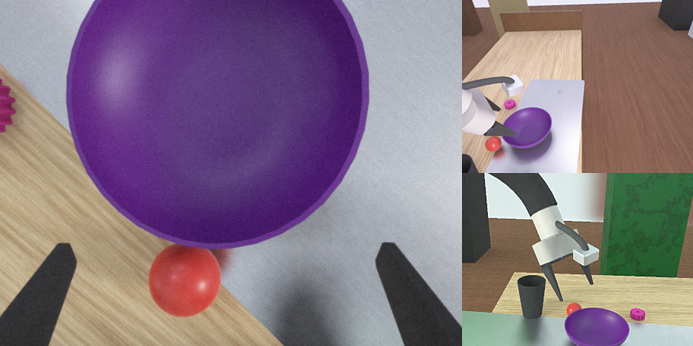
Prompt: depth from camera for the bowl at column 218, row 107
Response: 19.9 centimeters

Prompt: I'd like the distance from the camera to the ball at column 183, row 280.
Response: 17.6 centimeters

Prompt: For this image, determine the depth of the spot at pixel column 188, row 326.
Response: 22.5 centimeters

